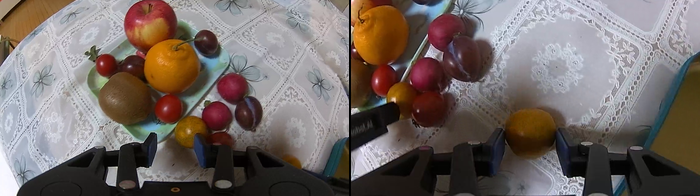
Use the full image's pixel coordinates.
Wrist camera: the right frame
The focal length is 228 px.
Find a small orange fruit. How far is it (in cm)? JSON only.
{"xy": [530, 133], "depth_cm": 12.5}
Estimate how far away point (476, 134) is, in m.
0.187
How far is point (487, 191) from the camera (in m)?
0.169
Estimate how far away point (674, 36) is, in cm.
18.1
